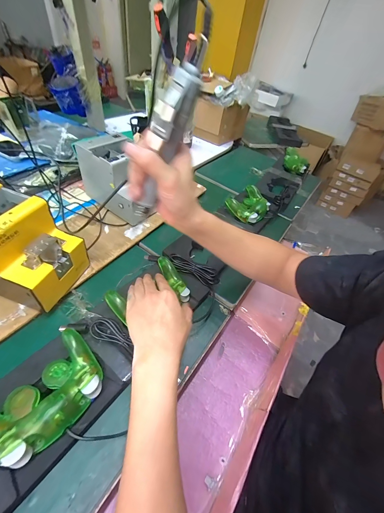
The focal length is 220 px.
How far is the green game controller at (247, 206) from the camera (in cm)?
64.3
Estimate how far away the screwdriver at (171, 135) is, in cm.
25.1
